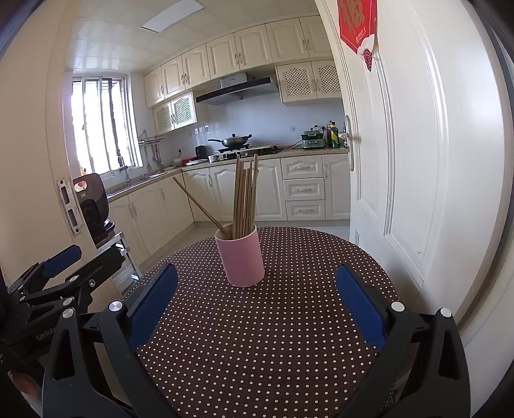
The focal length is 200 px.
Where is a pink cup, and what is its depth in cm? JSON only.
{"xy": [241, 256], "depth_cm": 33.6}
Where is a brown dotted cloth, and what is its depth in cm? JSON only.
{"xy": [279, 347], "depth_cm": 22.3}
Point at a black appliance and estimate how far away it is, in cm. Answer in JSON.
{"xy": [90, 189], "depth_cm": 66.7}
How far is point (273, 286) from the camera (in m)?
0.351
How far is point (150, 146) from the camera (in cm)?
229.4
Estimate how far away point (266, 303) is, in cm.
31.1
